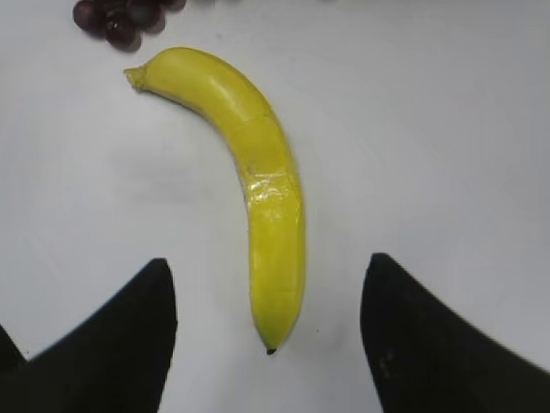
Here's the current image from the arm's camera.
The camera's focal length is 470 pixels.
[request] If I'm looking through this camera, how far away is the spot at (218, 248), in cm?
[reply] around 29 centimeters
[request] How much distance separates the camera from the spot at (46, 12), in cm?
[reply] around 29 centimeters
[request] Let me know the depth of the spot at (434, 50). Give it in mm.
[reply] around 298 millimeters
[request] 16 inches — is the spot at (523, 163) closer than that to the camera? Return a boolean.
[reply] true
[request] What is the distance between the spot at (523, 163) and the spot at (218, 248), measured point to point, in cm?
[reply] around 20 centimeters
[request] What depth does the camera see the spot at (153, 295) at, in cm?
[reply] around 10 centimeters
